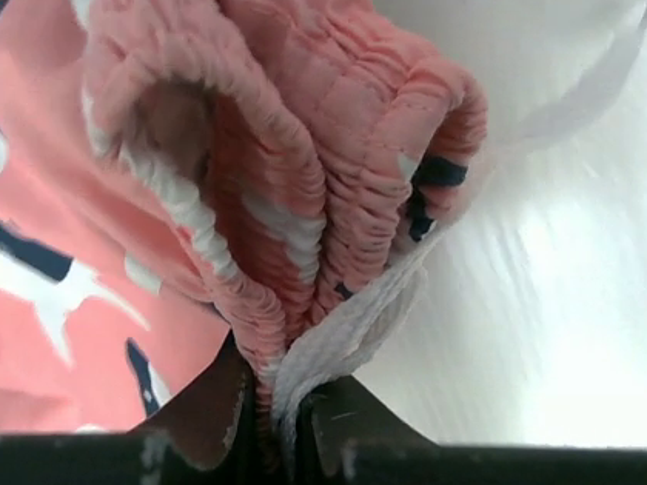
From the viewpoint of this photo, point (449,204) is 111 millimeters away.
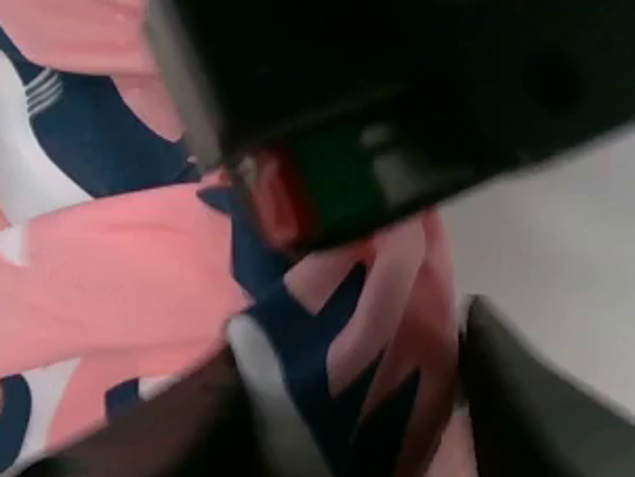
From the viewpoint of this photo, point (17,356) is 225 millimeters away.
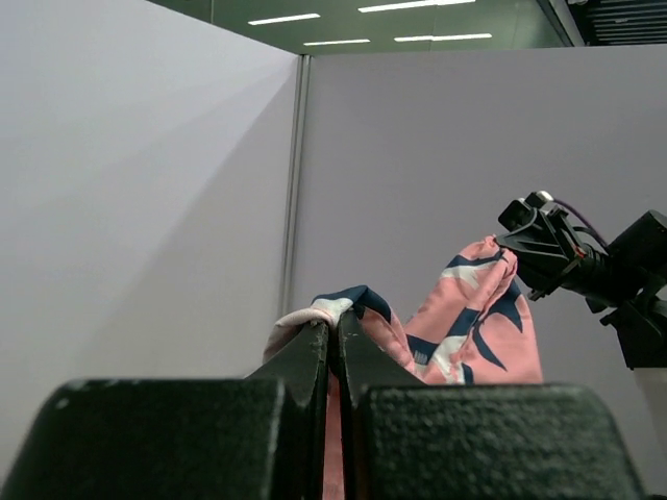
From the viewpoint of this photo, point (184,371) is 1071 millimeters away.
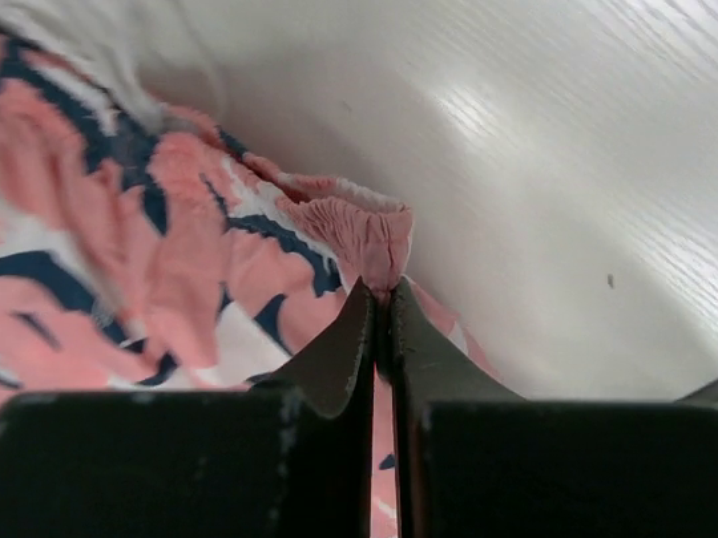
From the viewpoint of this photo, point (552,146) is 222 millimeters away.
